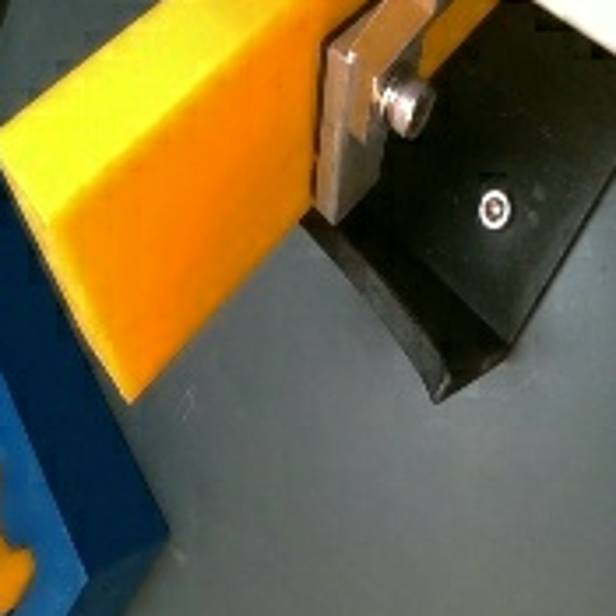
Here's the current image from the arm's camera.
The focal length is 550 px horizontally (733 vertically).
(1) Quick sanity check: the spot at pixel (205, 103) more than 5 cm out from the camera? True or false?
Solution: True.
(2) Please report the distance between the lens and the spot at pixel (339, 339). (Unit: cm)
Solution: 22.0 cm.
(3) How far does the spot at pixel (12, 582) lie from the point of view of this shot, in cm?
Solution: 23.5 cm.
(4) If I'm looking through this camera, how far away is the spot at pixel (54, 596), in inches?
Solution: 9.2 in.
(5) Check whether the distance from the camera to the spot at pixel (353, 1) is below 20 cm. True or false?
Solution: True.
